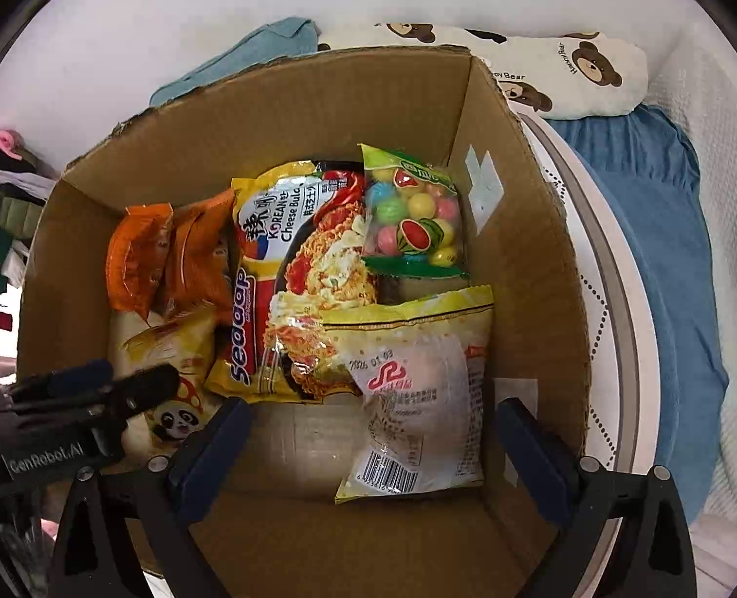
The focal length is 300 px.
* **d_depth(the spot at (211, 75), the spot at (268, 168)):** 44.8cm
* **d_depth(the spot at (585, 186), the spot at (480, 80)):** 8.7cm
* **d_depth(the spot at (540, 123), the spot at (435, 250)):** 8.1cm
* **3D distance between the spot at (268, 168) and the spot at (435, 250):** 13.9cm
